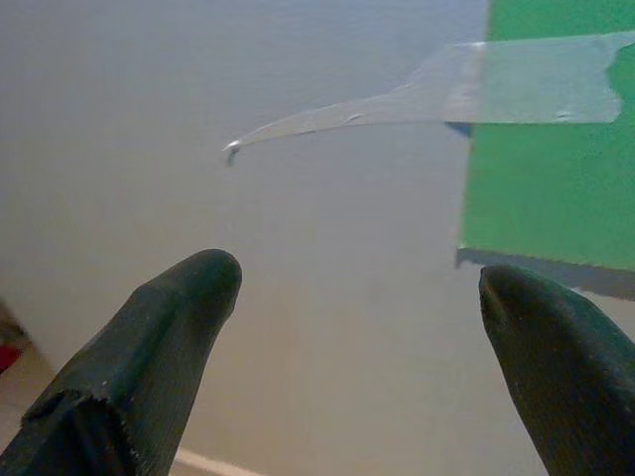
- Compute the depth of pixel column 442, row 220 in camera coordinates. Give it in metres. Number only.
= 0.271
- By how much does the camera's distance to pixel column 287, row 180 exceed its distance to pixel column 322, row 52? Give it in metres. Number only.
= 0.060
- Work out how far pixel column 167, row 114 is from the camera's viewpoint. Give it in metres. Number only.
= 0.287
